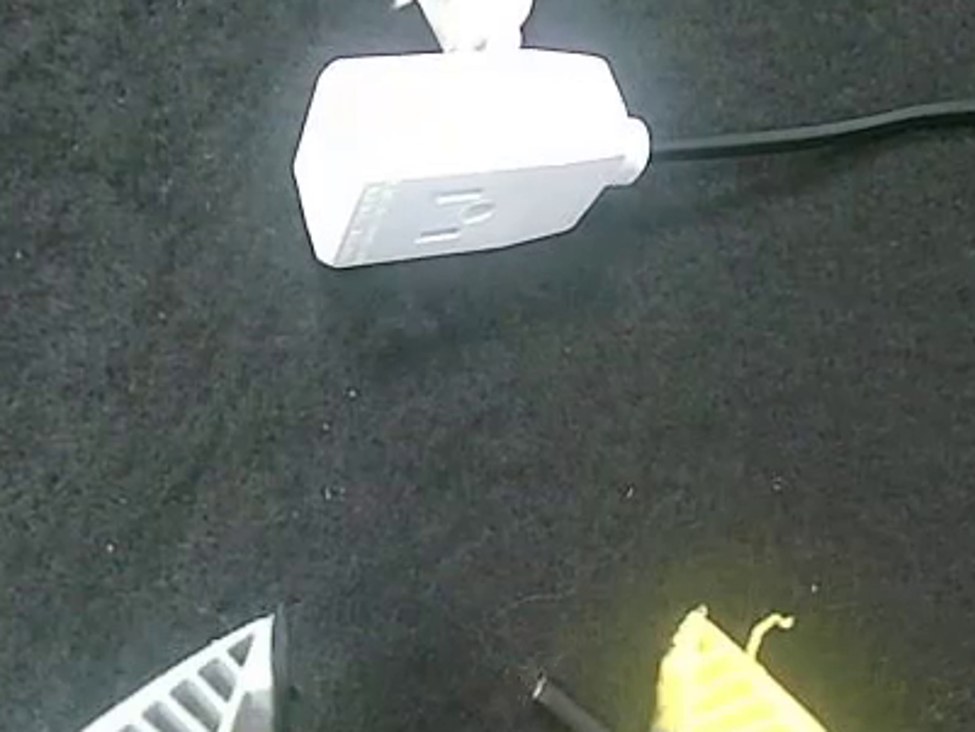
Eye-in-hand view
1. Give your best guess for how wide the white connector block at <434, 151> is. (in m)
approx. 0.033 meters
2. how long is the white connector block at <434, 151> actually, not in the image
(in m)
approx. 0.059 meters
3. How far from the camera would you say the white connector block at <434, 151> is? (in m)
approx. 0.170 meters
